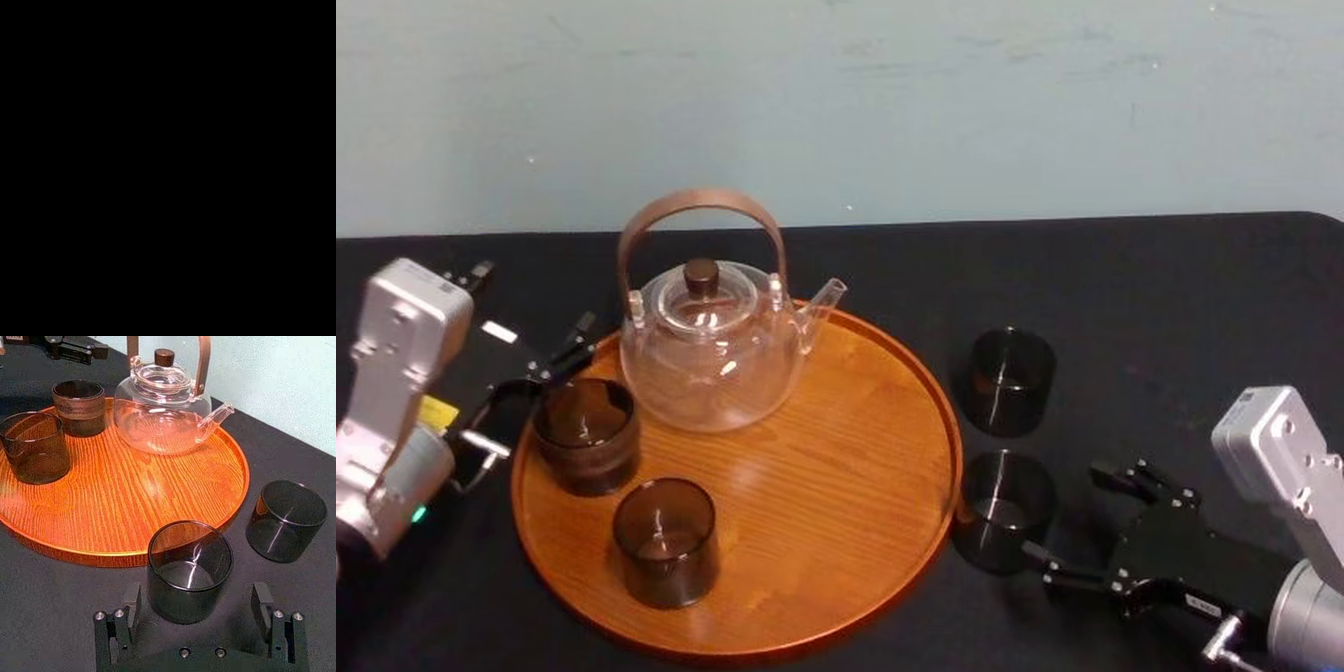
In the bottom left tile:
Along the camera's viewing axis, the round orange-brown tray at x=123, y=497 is 13 in out.
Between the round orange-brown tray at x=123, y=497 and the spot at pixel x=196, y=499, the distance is 3 in.
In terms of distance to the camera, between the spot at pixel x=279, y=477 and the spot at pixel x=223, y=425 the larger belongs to the spot at pixel x=223, y=425.
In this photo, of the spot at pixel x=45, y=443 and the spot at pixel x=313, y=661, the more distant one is the spot at pixel x=45, y=443.
